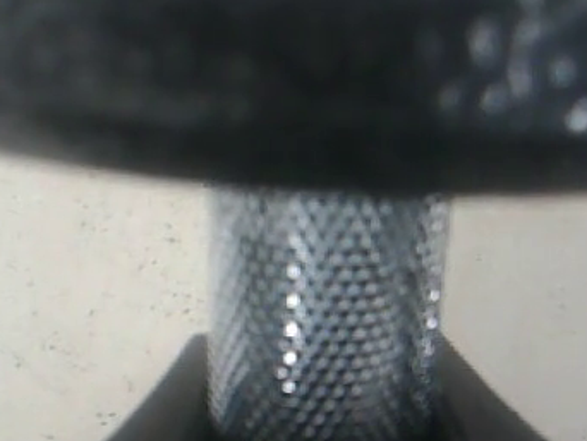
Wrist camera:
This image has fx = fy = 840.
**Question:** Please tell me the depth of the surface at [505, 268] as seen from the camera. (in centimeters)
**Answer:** 18.7 centimeters

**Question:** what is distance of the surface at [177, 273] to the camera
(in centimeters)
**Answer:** 21.0 centimeters

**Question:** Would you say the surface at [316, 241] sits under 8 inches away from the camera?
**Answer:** Yes

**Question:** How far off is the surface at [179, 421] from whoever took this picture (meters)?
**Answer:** 0.096 meters

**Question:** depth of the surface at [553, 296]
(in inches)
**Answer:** 7.2 inches

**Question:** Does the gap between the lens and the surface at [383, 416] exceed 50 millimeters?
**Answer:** Yes

